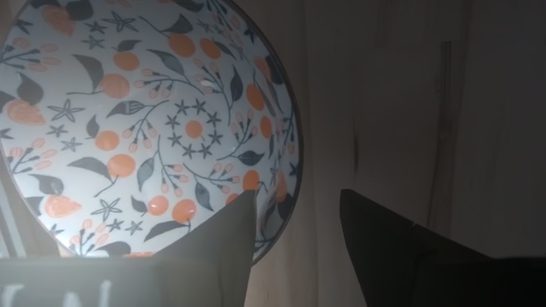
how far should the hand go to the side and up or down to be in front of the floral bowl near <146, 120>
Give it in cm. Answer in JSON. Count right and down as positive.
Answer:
{"right_cm": -7.7, "down_cm": -2.4}
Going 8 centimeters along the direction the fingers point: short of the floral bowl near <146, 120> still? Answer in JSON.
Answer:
{"answer": false}
